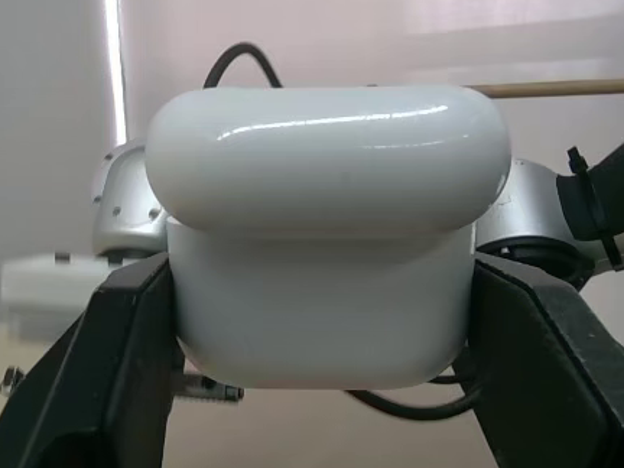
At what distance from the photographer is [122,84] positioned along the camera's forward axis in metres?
1.028

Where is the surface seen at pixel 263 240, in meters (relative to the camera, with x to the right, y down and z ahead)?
(-0.007, 0.001, 0.084)

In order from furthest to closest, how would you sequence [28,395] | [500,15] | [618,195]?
[500,15]
[618,195]
[28,395]

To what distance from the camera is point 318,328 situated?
0.090 meters

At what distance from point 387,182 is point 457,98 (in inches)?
0.59

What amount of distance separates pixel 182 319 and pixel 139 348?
0.021m

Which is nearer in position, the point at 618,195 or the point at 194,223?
the point at 194,223

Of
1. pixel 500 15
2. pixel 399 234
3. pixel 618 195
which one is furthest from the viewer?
pixel 500 15

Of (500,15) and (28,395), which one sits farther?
(500,15)

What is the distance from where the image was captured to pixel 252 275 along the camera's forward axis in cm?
8.7

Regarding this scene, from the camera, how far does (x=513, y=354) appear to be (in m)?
0.080

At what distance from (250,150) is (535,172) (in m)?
0.256

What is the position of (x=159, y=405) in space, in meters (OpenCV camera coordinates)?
(-0.023, 0.026, 0.084)

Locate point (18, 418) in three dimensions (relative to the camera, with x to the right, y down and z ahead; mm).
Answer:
(-32, 20, 59)

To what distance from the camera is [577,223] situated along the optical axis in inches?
11.27

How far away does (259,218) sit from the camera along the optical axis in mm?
77

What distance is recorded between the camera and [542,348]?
2.79 inches

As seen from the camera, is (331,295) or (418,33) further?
(418,33)

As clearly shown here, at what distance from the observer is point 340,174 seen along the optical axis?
7.3 cm

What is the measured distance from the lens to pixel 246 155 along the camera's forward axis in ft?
0.240

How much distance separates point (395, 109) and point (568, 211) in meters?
0.243
